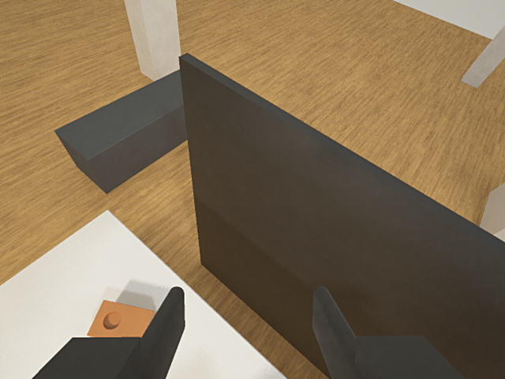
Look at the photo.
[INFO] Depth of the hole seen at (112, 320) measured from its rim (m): 0.007
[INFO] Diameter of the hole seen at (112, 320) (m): 0.023
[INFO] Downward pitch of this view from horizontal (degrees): 54
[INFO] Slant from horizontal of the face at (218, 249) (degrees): 90
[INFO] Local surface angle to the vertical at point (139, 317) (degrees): 90
